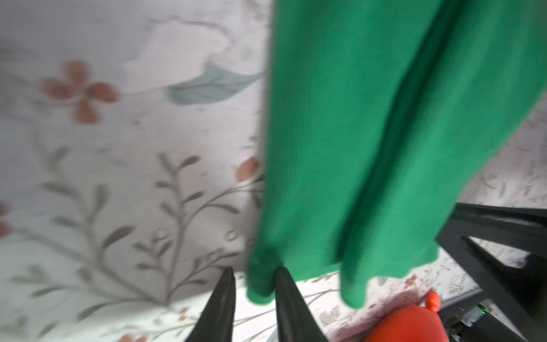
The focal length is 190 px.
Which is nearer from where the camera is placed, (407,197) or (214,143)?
(214,143)

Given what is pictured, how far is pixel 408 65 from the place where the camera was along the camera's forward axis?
0.070m

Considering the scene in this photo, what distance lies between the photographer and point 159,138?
6.2cm

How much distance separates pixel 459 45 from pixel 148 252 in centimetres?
13.3

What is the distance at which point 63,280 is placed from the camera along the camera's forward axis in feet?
0.222

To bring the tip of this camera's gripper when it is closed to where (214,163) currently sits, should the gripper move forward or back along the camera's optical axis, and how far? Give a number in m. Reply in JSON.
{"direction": "back", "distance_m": 0.022}

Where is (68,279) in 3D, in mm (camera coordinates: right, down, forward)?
(-68, 37, 68)

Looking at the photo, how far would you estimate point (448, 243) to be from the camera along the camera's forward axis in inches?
4.66

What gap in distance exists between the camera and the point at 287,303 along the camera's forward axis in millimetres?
69

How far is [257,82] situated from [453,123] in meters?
0.083

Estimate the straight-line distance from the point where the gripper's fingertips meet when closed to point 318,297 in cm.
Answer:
7.0

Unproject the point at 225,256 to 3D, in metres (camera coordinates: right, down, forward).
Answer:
(-0.015, 0.038, 0.090)

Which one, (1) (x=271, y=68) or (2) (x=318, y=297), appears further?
(2) (x=318, y=297)

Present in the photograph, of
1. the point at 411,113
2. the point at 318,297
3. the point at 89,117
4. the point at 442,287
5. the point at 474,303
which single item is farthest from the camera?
the point at 474,303

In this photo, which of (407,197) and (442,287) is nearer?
(407,197)

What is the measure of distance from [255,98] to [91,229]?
0.070 meters

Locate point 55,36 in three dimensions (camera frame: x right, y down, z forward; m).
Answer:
(-0.049, -0.030, 0.046)

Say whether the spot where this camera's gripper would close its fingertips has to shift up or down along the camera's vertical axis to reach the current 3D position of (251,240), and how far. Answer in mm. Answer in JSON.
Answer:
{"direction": "up", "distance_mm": 19}

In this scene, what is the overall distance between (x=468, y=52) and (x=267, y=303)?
5.37 inches

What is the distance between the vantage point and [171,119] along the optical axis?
0.201 feet

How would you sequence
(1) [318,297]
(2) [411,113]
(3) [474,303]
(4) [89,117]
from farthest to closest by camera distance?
(3) [474,303], (1) [318,297], (2) [411,113], (4) [89,117]

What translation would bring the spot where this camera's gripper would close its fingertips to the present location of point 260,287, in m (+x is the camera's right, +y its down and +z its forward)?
(0.002, 0.005, 0.003)

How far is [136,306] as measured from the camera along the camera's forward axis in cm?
8.3

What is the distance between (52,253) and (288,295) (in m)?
0.082

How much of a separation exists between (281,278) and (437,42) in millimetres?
103

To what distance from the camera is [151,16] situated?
0.167ft

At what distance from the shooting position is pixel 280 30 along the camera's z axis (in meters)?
0.062
